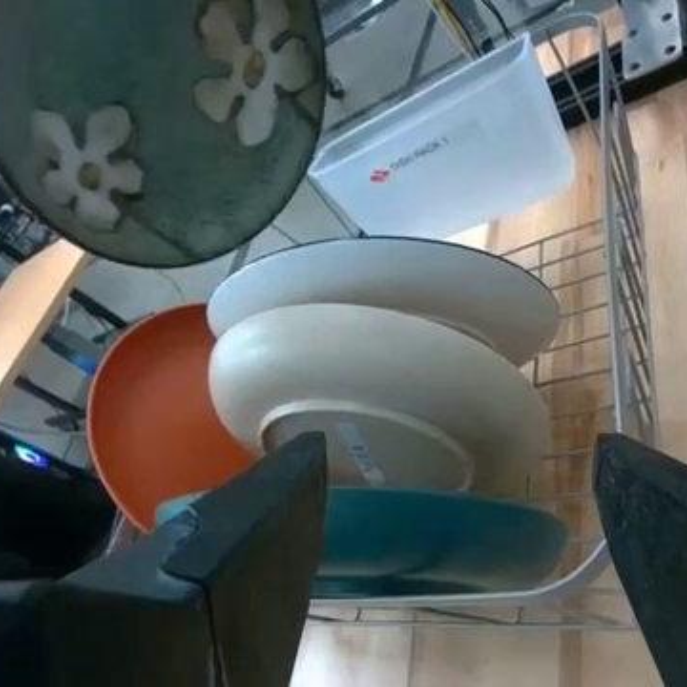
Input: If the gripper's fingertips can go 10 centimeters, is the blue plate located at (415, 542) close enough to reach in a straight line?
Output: No.
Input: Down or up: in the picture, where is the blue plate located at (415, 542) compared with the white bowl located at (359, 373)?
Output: down
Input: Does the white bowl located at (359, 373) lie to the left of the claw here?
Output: Yes.
